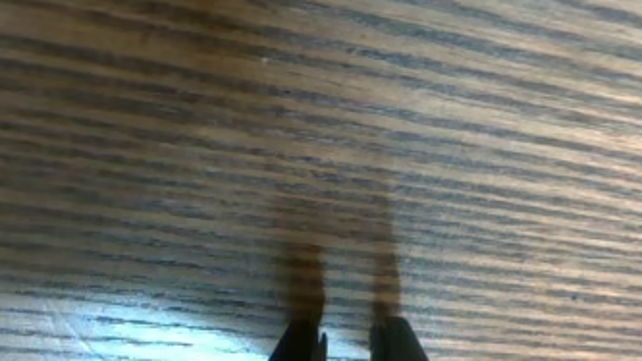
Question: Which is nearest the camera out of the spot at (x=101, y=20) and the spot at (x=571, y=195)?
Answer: the spot at (x=101, y=20)

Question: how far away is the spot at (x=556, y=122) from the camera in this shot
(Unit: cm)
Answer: 8.6 cm

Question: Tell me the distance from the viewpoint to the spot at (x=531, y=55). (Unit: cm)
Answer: 8.0 cm

